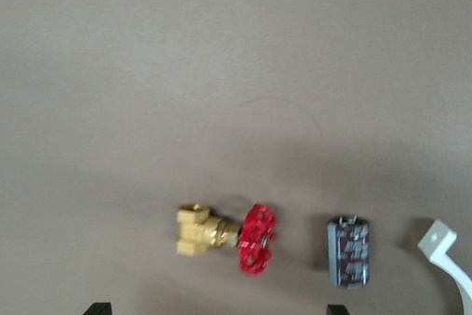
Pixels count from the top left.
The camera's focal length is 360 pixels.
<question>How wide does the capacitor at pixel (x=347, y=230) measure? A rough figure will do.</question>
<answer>0.03 meters.</answer>
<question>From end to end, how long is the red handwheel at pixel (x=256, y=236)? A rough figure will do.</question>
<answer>0.05 meters.</answer>
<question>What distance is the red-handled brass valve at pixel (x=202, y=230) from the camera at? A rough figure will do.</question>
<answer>0.27 meters.</answer>
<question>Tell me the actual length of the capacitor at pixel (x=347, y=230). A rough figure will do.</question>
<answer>0.05 meters.</answer>
